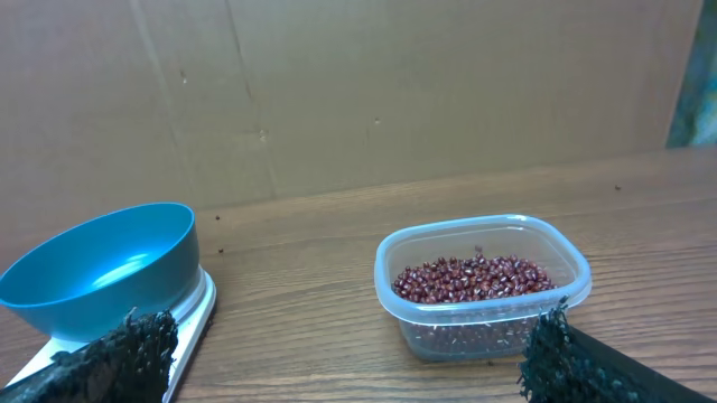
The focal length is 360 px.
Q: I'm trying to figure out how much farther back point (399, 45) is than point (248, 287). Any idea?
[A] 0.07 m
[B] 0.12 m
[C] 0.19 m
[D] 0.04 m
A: [B] 0.12 m
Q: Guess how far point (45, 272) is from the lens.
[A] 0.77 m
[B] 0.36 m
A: [B] 0.36 m
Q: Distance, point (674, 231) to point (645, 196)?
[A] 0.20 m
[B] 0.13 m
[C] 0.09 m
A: [C] 0.09 m
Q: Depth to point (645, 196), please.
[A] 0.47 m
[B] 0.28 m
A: [A] 0.47 m
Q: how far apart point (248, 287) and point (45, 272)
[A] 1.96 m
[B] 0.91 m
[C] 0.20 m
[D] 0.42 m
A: [C] 0.20 m
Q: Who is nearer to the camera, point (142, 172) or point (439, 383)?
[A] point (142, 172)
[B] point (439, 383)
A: [B] point (439, 383)
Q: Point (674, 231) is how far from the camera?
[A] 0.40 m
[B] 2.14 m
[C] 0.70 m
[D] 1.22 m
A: [A] 0.40 m
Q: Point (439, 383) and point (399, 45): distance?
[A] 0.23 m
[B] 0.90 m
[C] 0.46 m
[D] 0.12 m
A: [C] 0.46 m
